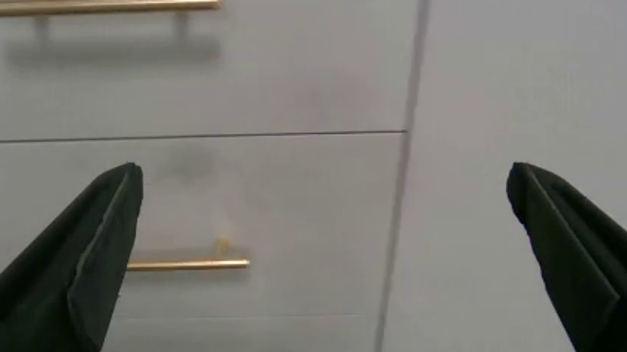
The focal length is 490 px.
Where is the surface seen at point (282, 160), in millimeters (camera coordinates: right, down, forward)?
(-25, -12, 384)

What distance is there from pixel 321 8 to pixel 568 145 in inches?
8.98

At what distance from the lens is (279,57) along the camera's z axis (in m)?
0.328

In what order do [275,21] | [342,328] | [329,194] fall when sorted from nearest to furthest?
[275,21] → [329,194] → [342,328]

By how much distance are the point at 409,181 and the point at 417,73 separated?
9.9 cm

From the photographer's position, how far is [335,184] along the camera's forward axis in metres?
0.403

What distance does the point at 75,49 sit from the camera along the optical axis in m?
0.314

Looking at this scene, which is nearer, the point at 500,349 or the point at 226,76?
the point at 226,76

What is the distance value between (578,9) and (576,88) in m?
0.062

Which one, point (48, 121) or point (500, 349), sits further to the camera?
point (500, 349)

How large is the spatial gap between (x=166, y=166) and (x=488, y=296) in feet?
1.164

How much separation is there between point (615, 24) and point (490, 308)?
0.314 m

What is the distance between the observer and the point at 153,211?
0.410m

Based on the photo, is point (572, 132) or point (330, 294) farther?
point (330, 294)

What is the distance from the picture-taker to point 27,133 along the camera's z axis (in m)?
0.352

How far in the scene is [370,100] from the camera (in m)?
0.355

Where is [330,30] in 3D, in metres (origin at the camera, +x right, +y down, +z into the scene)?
(0.011, -0.095, 0.319)

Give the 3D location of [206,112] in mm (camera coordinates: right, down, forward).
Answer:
(-78, -46, 352)

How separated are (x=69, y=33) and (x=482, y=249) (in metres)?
0.392

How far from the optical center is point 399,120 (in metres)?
0.367

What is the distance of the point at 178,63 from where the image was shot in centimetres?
32.6

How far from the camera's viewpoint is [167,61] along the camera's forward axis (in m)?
0.324

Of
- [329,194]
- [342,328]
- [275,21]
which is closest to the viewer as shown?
[275,21]
